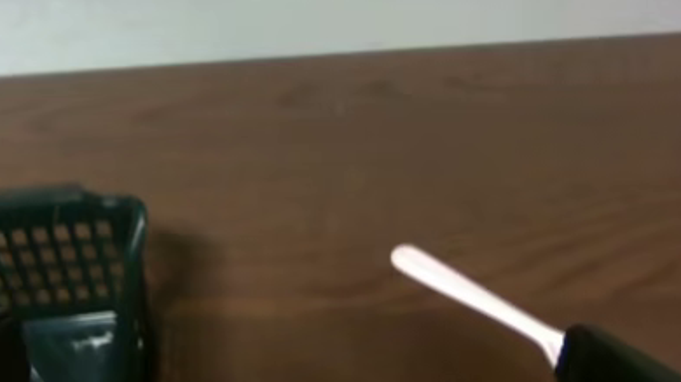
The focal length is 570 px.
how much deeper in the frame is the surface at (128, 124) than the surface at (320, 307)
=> 0.163 meters
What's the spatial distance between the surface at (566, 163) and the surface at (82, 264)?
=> 0.367 meters
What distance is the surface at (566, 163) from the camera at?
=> 0.469 meters
